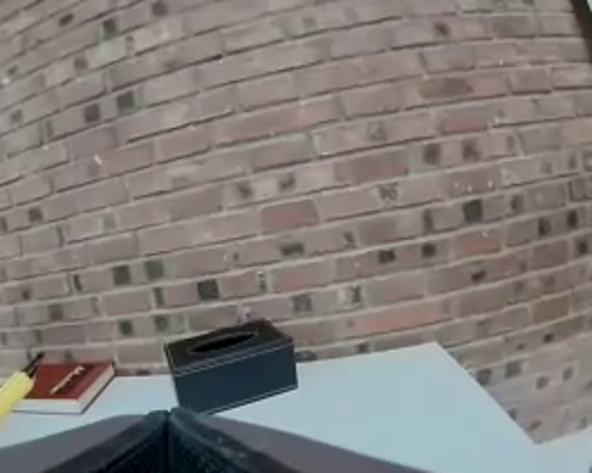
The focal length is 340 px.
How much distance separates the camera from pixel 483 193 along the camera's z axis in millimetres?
657

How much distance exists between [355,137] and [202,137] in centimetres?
27.7

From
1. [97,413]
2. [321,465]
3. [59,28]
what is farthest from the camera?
[59,28]

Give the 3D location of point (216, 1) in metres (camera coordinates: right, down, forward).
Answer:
(-0.124, -0.457, 0.569)

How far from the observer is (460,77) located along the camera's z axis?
2.064 ft

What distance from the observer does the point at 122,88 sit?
0.567 metres

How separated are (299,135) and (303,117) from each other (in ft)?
0.111

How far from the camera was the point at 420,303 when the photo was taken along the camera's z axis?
0.670m

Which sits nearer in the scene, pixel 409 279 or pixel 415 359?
pixel 415 359

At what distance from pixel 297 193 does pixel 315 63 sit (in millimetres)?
242

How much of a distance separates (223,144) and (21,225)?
48.3 cm

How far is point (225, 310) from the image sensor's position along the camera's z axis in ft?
2.098

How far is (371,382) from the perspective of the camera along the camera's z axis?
0.551 metres

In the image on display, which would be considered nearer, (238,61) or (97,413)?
(97,413)

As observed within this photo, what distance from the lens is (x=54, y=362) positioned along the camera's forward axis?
61.4cm

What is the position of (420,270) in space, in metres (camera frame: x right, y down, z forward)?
(0.235, 0.062, 0.662)

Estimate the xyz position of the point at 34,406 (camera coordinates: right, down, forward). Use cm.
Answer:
(-46.2, 33.2, 46.1)

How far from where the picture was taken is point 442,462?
1.172ft

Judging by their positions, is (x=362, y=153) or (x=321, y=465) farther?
(x=362, y=153)

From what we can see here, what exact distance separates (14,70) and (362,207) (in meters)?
0.795

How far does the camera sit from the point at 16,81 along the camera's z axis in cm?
53.2

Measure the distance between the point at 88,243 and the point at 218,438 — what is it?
2.117ft

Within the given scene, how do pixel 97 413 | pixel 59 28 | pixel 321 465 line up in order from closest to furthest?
pixel 321 465 < pixel 97 413 < pixel 59 28
